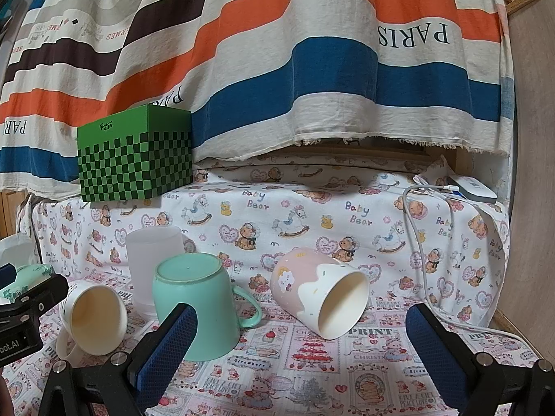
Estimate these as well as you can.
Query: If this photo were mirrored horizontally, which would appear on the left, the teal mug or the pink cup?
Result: The pink cup
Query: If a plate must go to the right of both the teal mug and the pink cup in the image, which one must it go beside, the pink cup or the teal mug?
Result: The pink cup
